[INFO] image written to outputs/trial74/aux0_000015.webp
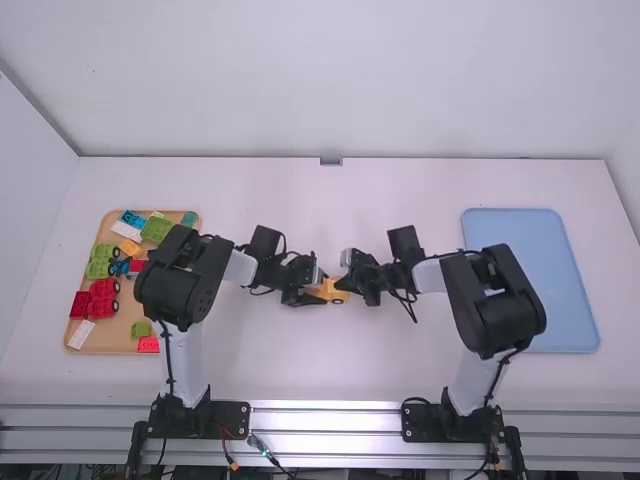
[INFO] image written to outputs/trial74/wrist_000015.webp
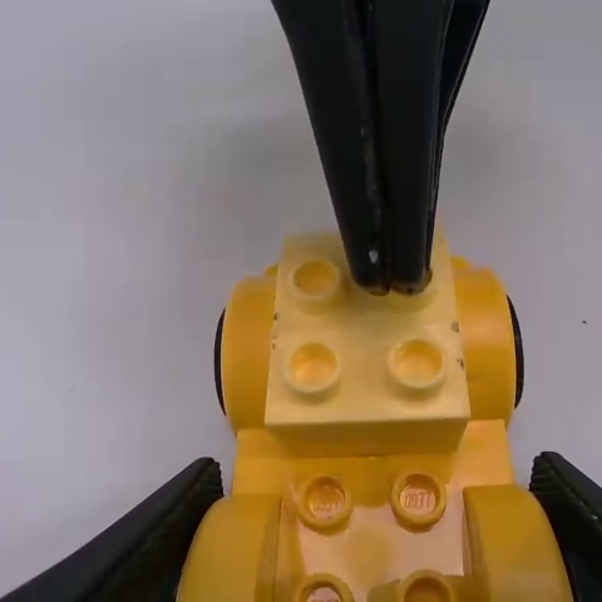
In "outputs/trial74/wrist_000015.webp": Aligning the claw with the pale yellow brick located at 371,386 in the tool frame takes 1 mm left and 28 mm up.
